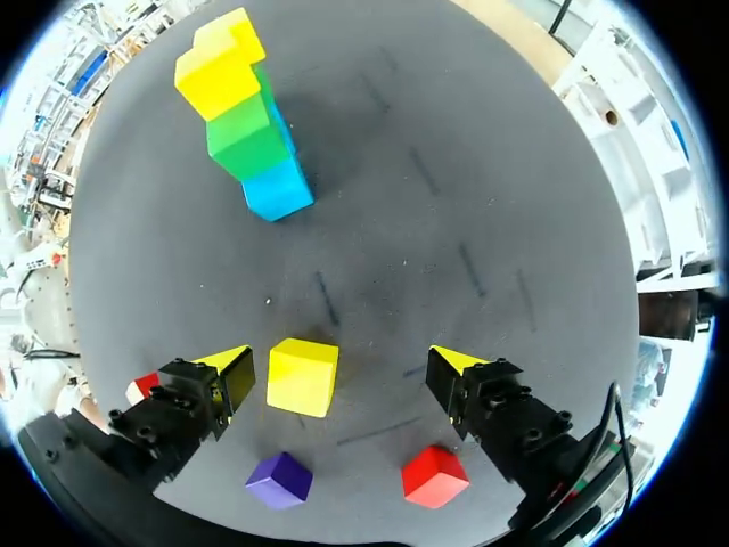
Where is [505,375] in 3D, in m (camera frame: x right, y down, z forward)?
(0.052, 0.037, 0.062)

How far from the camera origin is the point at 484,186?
0.426 feet

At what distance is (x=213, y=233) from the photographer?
0.14 meters

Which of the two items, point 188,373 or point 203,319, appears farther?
point 203,319

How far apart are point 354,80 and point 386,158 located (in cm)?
8.0

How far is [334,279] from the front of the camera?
133 millimetres

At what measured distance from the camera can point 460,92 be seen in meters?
0.14

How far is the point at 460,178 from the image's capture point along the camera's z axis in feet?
0.43

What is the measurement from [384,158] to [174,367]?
150mm

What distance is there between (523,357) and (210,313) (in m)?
0.21

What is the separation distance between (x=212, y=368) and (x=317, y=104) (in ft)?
0.57

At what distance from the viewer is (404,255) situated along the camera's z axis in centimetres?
13.1

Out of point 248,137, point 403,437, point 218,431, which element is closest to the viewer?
point 218,431

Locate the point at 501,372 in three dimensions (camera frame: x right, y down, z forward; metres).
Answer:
(0.052, 0.037, 0.065)

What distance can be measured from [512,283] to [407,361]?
0.262 ft

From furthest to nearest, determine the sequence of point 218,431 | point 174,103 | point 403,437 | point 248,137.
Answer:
point 174,103 → point 403,437 → point 248,137 → point 218,431

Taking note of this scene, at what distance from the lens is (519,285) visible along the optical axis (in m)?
0.12

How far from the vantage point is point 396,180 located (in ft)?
0.44

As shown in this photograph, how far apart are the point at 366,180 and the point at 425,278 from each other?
0.218ft

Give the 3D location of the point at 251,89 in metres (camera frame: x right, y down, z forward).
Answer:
(-0.044, -0.079, 0.080)

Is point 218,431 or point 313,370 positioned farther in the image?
point 313,370

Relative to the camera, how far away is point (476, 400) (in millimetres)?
61

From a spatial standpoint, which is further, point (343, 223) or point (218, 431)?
point (343, 223)
